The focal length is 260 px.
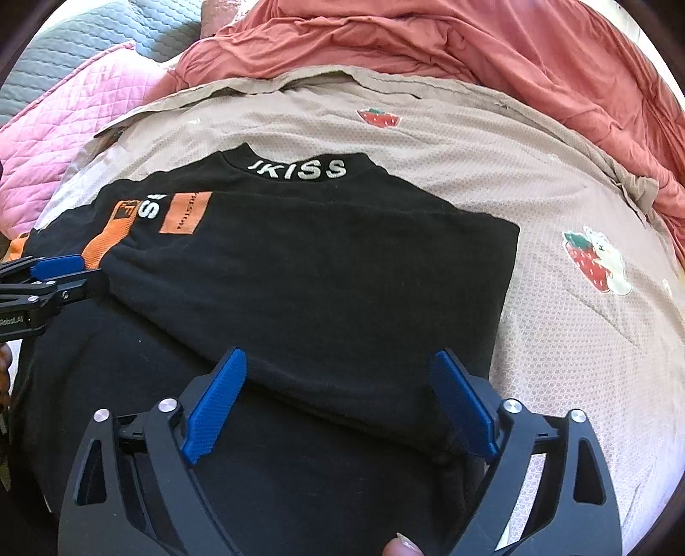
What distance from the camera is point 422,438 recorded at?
0.104 metres

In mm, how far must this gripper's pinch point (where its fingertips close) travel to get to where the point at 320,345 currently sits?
14

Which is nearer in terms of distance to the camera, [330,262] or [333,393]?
[333,393]

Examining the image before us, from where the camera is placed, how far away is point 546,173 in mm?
237

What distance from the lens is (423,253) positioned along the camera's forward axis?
6.51 inches

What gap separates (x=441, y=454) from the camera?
99mm

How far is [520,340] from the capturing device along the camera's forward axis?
13.6 centimetres

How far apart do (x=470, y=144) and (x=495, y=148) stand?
39 millimetres

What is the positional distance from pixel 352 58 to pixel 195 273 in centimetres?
48.9

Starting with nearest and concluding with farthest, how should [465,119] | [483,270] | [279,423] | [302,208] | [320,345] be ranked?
[279,423], [320,345], [483,270], [302,208], [465,119]

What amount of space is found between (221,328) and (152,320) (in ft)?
0.183

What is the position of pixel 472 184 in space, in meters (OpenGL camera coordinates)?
(0.128, 0.093, -0.218)

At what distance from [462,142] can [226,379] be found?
32.3cm

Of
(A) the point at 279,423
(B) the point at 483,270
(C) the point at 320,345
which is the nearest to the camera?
(A) the point at 279,423

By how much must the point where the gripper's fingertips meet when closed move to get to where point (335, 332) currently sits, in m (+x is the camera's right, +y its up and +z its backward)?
(-0.003, 0.009, -0.010)

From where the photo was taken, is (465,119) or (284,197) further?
(465,119)

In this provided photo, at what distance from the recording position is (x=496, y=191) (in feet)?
0.698

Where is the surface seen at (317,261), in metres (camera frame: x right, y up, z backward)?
(-0.015, 0.013, -0.166)

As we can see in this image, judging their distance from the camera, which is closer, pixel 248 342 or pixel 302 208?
pixel 248 342

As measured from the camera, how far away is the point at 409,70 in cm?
37.3

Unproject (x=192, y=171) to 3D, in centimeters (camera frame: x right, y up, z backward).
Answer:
(-16.1, 11.9, -23.5)

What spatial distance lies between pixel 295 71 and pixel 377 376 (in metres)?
0.498

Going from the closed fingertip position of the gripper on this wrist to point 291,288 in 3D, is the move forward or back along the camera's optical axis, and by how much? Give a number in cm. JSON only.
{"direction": "forward", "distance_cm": 2.6}

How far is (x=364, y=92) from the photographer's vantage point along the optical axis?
13.45 inches

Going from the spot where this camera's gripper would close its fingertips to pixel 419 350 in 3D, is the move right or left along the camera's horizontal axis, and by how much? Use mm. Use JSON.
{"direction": "right", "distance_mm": 41}

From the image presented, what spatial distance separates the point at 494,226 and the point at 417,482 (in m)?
0.172

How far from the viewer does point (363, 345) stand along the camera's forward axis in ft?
0.443
